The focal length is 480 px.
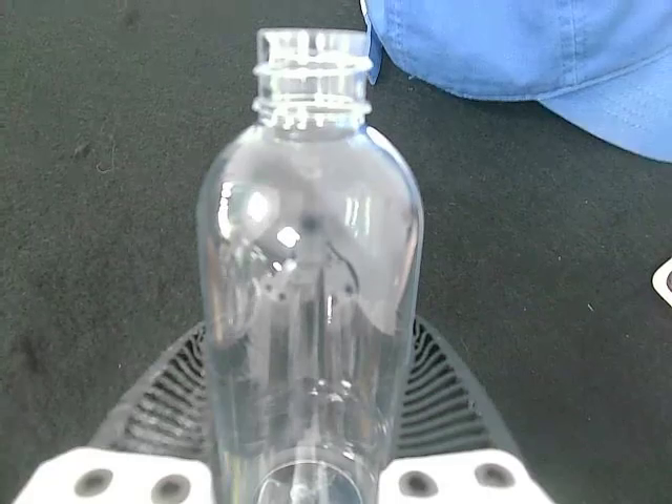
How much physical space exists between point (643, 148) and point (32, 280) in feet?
1.089

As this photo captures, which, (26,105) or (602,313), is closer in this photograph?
(602,313)

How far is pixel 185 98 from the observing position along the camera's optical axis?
295mm

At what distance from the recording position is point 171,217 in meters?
0.268

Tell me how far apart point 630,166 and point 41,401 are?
32.2 cm

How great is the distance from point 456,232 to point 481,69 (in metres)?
0.083

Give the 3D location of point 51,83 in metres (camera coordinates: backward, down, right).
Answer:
(-0.314, -0.108, -0.183)

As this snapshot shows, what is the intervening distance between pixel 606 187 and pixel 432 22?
12.0cm

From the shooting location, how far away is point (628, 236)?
23.1cm

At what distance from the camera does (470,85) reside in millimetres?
250

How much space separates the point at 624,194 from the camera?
0.238m

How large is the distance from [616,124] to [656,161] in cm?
2.7

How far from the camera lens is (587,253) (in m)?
0.231

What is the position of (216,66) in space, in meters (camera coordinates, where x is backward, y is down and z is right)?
(-0.300, -0.114, -0.071)

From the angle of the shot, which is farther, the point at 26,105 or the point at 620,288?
the point at 26,105

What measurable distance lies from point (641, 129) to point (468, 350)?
0.468 feet

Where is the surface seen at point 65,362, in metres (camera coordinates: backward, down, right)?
(-0.248, 0.060, -0.137)

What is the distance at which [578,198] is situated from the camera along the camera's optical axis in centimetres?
24.0

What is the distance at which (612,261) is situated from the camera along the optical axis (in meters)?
0.228

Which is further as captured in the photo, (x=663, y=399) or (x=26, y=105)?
(x=26, y=105)

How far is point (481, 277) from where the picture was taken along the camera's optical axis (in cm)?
23.5
